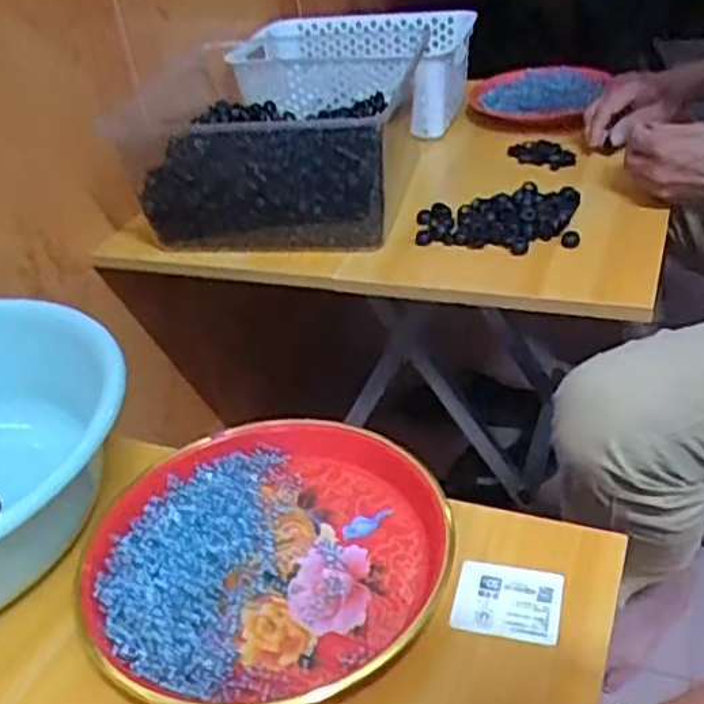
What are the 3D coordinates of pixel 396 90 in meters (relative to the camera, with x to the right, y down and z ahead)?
(0.052, -0.309, 0.968)

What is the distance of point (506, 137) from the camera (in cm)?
96.1

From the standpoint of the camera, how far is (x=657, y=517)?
68.1 centimetres

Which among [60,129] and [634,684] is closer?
[60,129]

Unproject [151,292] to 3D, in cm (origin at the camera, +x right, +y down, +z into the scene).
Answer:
(-26.0, -7.6, 105.9)

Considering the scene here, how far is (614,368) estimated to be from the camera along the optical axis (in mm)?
655

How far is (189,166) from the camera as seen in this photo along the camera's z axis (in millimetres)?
812

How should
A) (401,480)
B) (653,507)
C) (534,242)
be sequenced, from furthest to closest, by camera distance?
1. (534,242)
2. (653,507)
3. (401,480)

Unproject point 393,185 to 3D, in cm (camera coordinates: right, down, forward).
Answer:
(4.2, -16.7, 82.2)

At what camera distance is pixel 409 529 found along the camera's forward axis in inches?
19.87

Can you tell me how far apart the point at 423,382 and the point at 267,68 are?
1.417ft

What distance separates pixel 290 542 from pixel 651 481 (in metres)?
0.310

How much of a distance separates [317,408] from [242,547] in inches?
26.19

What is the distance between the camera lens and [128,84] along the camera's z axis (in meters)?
0.905

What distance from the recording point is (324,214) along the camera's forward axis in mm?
777

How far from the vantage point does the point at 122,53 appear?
890 mm

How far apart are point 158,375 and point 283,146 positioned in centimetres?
35.9

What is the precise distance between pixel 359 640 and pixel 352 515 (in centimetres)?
9.6

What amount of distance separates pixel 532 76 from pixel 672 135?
0.264 meters

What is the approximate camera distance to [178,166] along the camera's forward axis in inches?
32.29

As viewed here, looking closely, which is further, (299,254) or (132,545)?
(299,254)

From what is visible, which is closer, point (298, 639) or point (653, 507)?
point (298, 639)

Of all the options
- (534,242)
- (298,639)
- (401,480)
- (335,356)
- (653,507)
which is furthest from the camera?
(335,356)
